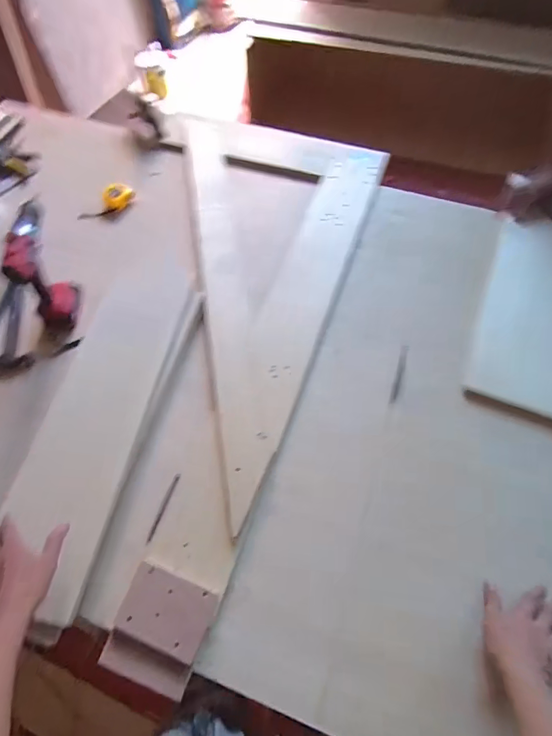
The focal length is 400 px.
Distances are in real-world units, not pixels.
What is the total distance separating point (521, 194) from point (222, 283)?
0.827 m

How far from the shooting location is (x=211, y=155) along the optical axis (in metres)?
1.134

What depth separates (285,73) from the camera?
193.4 cm

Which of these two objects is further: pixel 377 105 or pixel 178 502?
pixel 377 105

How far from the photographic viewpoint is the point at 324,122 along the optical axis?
199.6 cm

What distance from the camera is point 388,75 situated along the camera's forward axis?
1719mm

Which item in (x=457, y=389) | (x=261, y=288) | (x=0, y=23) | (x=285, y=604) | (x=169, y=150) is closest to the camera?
(x=285, y=604)

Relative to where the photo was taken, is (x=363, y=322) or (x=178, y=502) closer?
(x=178, y=502)

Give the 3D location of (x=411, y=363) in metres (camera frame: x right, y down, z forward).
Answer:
(0.295, -0.009, 0.870)

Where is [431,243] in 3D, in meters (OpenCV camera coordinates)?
(0.383, -0.305, 0.983)

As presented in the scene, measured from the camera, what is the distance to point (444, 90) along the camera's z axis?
157.7 centimetres

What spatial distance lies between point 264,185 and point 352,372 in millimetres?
594

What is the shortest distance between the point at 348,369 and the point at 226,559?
0.441 meters

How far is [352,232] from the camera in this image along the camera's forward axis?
3.389 feet

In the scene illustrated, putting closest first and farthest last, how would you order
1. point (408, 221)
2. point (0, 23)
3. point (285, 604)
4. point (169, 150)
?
point (285, 604) → point (408, 221) → point (169, 150) → point (0, 23)

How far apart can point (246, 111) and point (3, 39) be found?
1.137m

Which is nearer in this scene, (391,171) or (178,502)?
(178,502)

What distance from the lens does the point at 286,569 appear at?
2.378 ft

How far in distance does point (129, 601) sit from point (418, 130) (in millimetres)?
1989

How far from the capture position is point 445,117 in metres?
1.625

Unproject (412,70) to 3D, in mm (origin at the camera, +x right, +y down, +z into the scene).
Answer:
(557, -1215, 1635)

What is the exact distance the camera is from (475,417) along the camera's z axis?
824mm

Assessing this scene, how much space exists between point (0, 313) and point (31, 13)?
5.697ft
